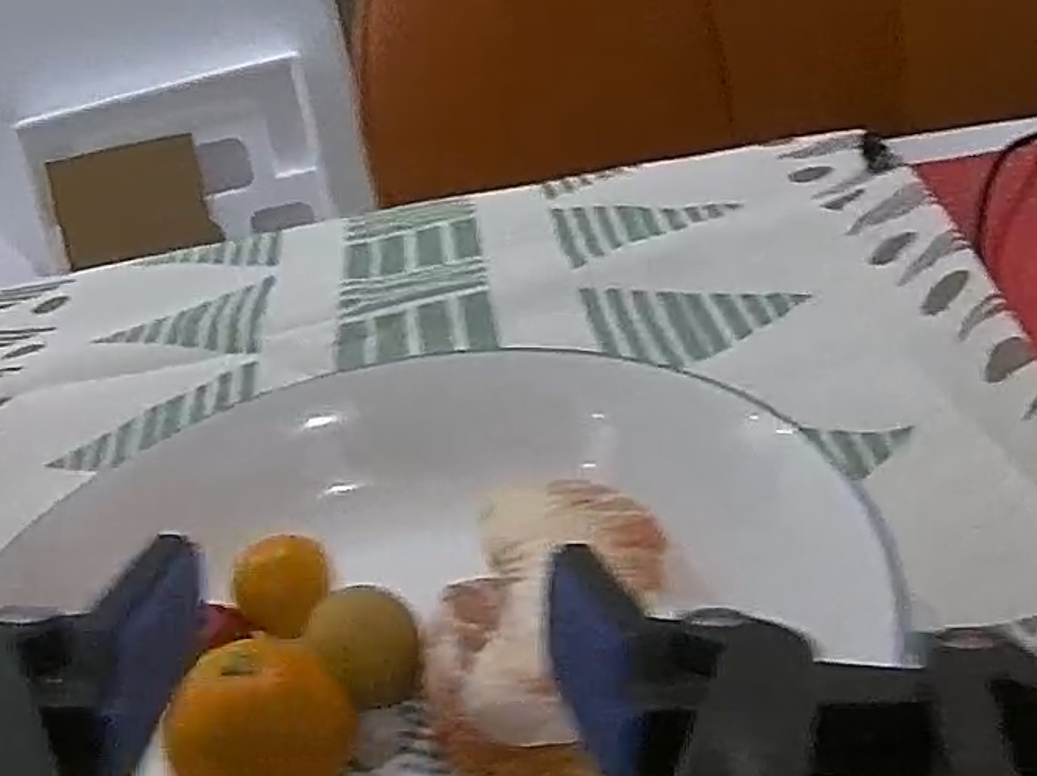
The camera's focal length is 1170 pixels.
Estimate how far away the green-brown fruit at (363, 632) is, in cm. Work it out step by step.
Actual span ≈ 2.8 cm
Opposite edges: (331, 592), (412, 695)
Span in pixels = √((412 - 331)² + (695 - 592)²) = 131 px
Distance = focal length × actual span / span in pixels = 1170 × 2.8 / 131 = 25.0 cm
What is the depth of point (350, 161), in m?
1.747
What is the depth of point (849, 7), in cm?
69.9
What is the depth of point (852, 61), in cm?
70.6
